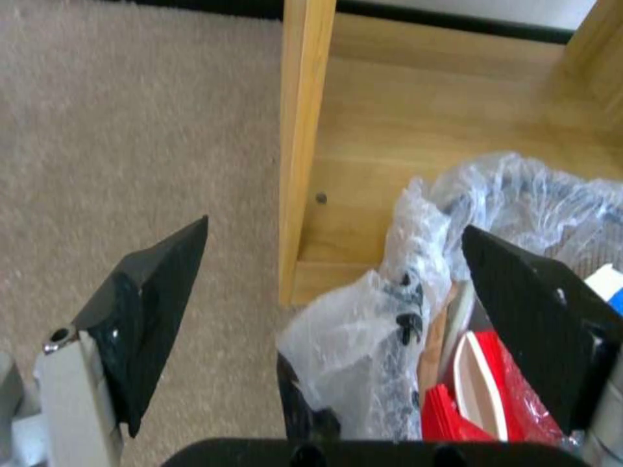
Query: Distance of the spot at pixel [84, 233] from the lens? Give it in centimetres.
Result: 42 cm
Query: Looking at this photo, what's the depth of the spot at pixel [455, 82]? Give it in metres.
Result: 0.52 m
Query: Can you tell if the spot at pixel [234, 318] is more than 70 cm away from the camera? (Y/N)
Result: N
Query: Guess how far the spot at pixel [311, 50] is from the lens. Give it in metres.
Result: 0.19 m
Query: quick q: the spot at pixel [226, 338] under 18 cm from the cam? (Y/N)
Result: N
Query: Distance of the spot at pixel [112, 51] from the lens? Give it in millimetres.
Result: 567 mm
